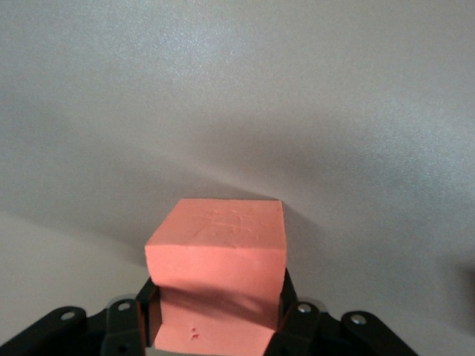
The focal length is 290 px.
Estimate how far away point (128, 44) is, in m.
0.157
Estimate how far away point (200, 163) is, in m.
0.173
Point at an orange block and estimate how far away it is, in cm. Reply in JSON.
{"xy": [217, 254], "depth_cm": 12.5}
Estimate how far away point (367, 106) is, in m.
0.158
